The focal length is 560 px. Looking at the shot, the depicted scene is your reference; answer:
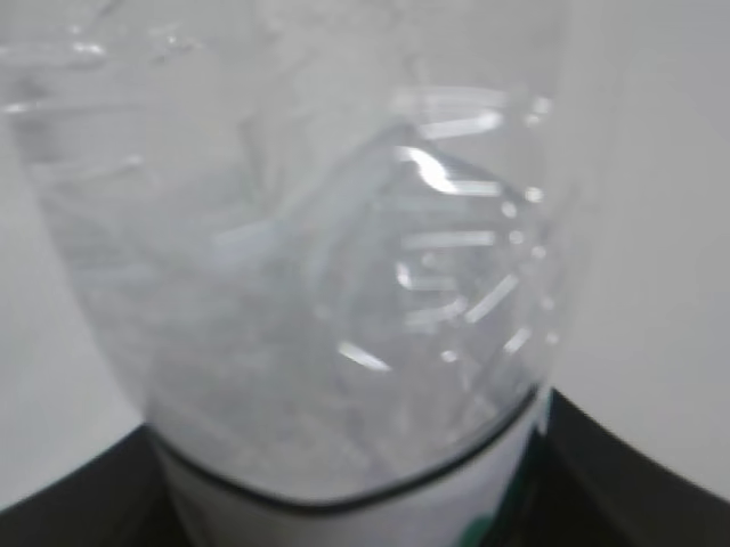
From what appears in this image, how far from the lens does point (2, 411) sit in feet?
0.873

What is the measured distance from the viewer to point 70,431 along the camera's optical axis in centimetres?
27.5

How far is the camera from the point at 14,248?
0.930 ft

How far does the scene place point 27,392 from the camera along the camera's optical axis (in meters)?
0.274

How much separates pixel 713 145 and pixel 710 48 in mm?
79

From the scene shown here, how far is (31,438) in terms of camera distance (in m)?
0.269

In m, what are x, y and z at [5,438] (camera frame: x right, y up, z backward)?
(-0.170, -0.087, -0.264)

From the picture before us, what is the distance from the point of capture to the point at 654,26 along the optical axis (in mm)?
390

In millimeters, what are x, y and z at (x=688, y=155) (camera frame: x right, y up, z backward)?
(202, 61, -355)

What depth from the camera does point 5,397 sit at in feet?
0.879

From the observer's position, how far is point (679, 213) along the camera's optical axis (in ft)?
1.123

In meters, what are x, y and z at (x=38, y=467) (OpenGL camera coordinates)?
(-0.156, -0.102, -0.266)

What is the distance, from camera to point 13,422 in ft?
0.879
